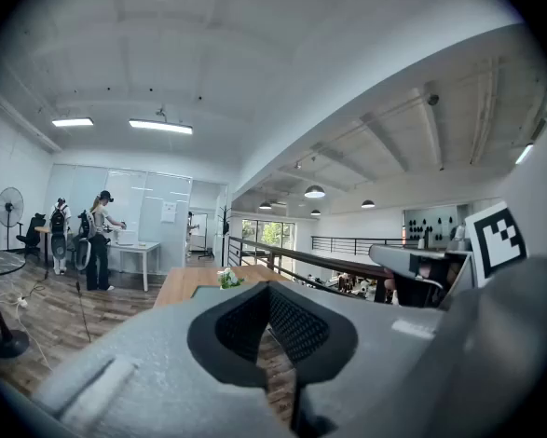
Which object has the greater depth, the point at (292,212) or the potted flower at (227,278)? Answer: the point at (292,212)
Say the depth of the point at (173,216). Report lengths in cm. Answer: ~294.5 cm
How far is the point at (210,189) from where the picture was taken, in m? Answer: ~5.423 m
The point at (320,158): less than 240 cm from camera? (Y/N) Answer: N
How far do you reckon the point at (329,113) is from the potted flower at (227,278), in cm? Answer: ~151.9 cm
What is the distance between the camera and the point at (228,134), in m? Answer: ~3.120 m
